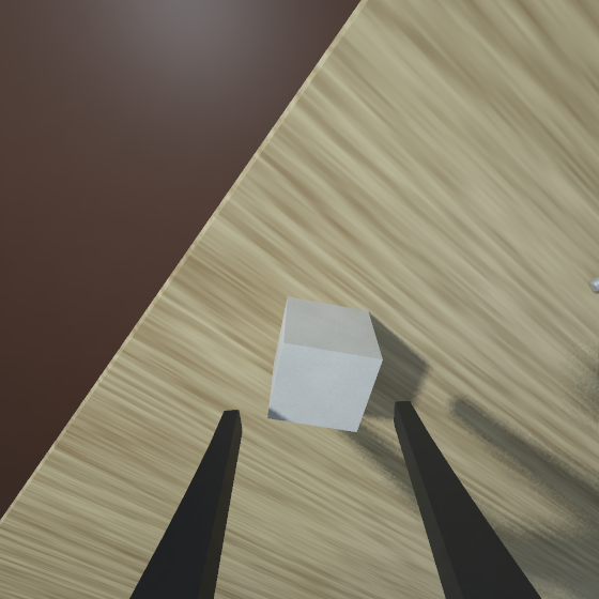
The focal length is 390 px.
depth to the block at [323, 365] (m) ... 0.160
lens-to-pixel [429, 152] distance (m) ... 0.160
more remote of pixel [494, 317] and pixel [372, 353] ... pixel [494, 317]
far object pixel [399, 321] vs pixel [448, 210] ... pixel [399, 321]
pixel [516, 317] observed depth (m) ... 0.195
